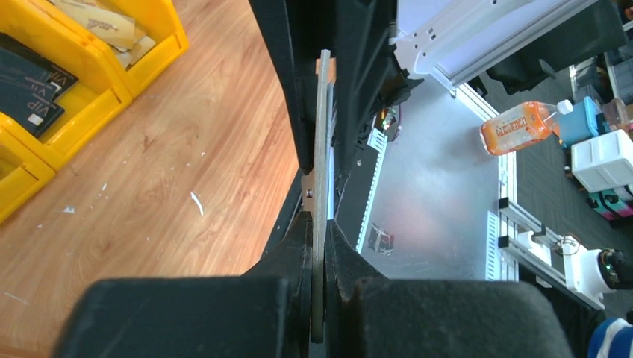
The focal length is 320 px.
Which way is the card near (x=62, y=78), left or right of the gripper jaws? left
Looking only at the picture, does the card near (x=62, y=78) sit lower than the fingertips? No
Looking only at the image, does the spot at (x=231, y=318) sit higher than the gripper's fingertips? No
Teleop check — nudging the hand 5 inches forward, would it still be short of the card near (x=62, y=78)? Yes
